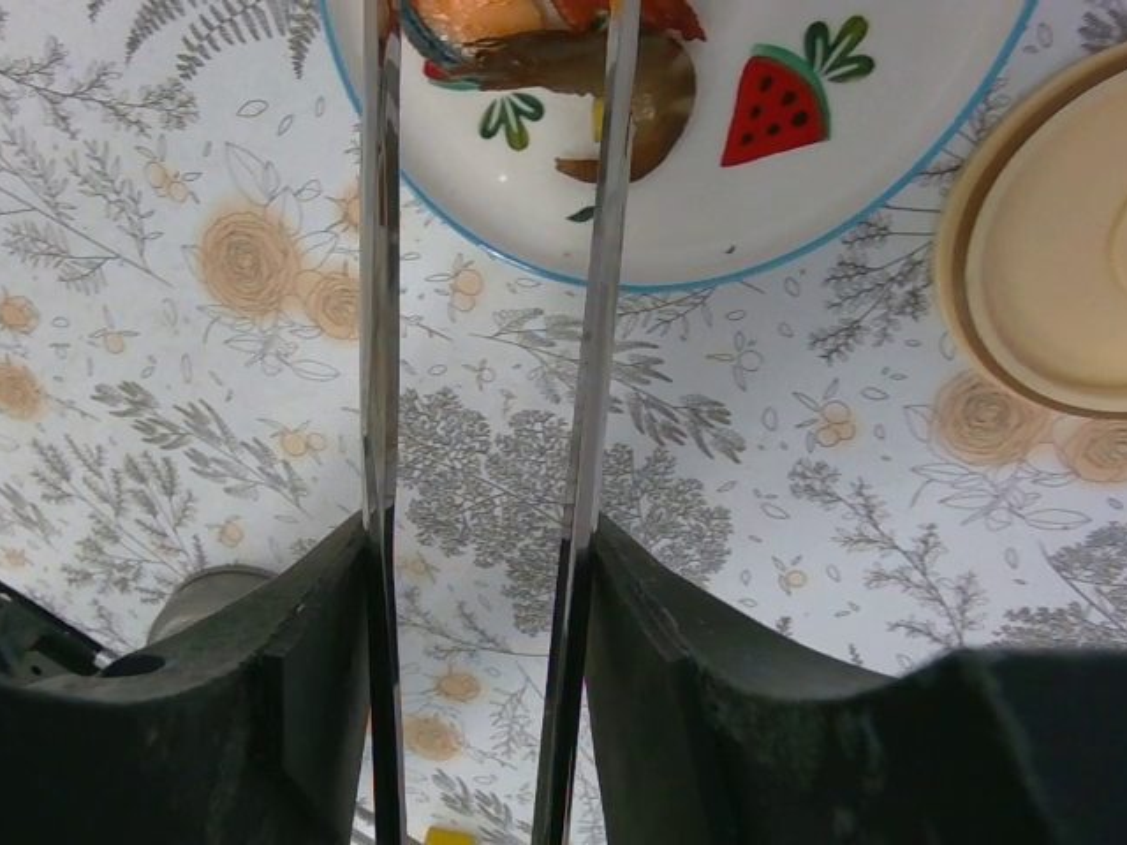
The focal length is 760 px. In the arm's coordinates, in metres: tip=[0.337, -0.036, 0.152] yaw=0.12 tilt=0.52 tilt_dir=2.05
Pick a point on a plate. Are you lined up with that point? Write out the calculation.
Plate: at (1080, 236)
Where the gripper would land: (562, 330)
Error right in the picture ≈ 0.158 m
Error up in the picture ≈ 0.039 m
Picture right, in the arm's axes = (cos(yaw), sin(yaw)) = (cos(0.12), sin(0.12)) = (0.993, 0.120)
Picture up, in the arm's axes = (-sin(yaw), cos(yaw)) = (-0.120, 0.993)
Move = error right × picture right + error up × picture up = 0.158 × (0.993, 0.120) + 0.039 × (-0.120, 0.993) = (0.152, 0.058) m
Goal = tip + move = (0.337, -0.036) + (0.152, 0.058) = (0.489, 0.022) m
Length of the move = √(0.152² + 0.058²) = 0.163 m
Lined up (within 0.02 m)? 0.163 ≥ 0.02, so no
